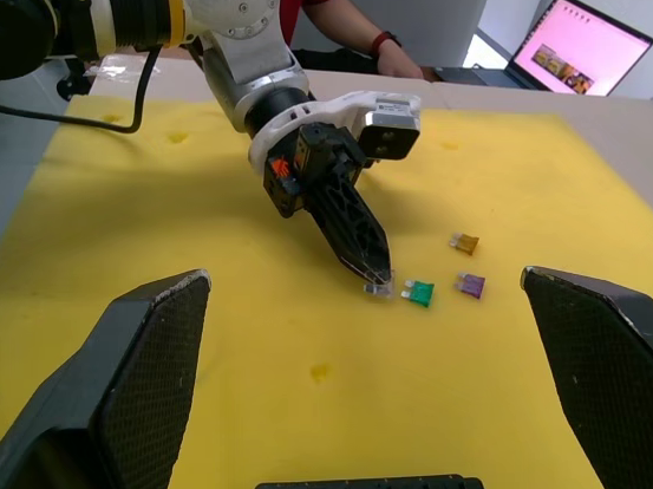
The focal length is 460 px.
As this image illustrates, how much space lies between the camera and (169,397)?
0.078 m

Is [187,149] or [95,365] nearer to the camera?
[95,365]

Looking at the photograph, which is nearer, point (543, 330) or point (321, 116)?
point (543, 330)

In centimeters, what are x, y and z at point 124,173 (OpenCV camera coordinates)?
(-14.5, -5.1, 33.5)

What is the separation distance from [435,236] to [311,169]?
111mm

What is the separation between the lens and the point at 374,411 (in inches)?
8.88

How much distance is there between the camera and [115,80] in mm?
443

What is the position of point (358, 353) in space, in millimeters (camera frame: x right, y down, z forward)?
(17, 59, 249)

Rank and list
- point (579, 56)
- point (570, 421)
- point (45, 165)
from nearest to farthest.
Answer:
point (570, 421), point (45, 165), point (579, 56)

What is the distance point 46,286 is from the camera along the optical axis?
0.255 meters

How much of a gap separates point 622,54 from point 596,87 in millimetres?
84

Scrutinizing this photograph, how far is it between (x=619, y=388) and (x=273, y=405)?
0.174 meters

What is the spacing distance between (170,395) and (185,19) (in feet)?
0.815

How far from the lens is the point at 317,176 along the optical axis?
0.274 meters

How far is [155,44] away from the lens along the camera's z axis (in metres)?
0.272

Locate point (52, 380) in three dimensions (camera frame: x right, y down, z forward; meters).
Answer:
(-0.037, 0.018, 0.062)

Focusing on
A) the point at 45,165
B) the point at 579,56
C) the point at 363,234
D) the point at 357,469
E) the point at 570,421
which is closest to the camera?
the point at 570,421

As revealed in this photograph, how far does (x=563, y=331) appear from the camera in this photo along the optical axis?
8.9 centimetres

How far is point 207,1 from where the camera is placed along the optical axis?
26.2cm

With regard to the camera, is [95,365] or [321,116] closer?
[95,365]

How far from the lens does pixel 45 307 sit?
0.805ft

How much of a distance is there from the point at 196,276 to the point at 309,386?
0.149 metres

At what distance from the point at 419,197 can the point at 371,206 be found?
0.141 feet
